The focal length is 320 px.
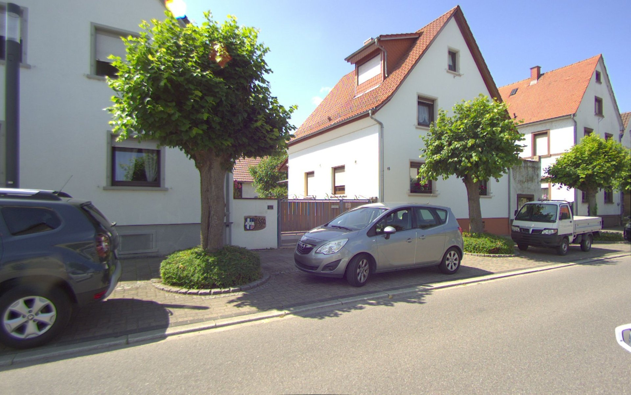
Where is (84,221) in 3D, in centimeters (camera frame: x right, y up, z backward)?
(-278, -24, -386)

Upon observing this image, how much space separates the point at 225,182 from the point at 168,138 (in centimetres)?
405

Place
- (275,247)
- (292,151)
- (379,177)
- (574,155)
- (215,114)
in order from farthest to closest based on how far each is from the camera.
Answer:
(292,151) → (574,155) → (379,177) → (275,247) → (215,114)

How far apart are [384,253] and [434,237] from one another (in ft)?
4.98

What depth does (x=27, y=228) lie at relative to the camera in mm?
3629

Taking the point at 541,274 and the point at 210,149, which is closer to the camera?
the point at 210,149

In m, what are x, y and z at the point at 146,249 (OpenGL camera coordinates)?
(-4.74, -1.31, -8.94)

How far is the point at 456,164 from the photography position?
10.5 meters

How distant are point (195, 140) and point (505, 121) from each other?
354 inches

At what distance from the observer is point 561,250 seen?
11.1m

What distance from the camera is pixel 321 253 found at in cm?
599

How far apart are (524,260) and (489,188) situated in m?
8.80

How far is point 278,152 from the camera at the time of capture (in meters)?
6.57

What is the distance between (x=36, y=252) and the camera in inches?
141

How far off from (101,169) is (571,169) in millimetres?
18492

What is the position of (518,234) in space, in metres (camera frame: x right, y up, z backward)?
(6.86, -1.13, -11.08)

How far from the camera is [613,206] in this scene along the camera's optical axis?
2504 centimetres

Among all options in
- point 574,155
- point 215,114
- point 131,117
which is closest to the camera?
point 131,117

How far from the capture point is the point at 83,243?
381 cm

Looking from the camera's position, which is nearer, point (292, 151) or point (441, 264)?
point (441, 264)

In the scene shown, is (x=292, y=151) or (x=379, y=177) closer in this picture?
(x=379, y=177)

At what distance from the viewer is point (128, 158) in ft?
30.2

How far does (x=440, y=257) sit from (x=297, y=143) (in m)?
13.2
